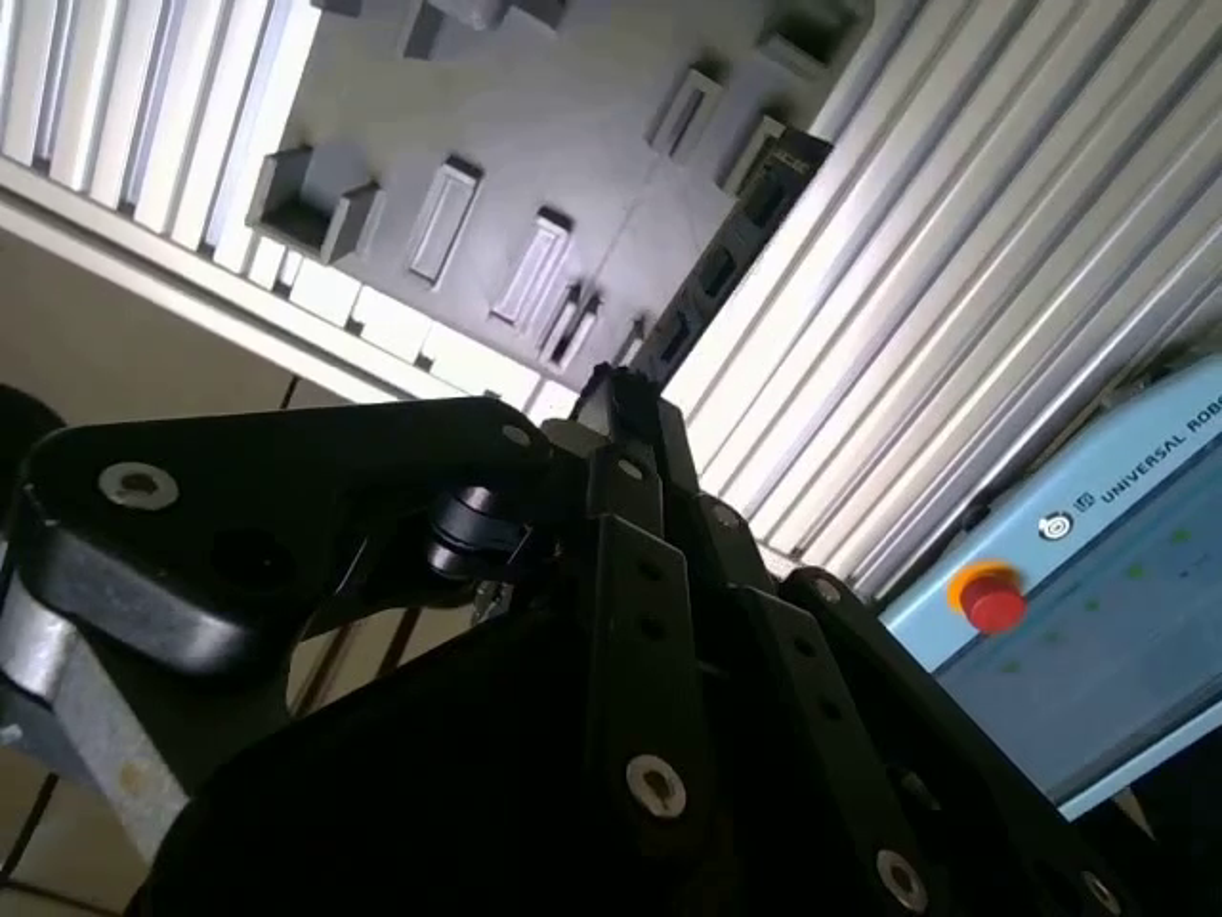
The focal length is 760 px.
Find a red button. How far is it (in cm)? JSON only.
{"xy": [991, 602], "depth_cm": 38.0}
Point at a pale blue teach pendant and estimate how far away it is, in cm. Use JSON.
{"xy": [1108, 612], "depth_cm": 41.2}
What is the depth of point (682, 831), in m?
0.060
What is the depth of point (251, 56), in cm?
33.3
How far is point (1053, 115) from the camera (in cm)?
33.1
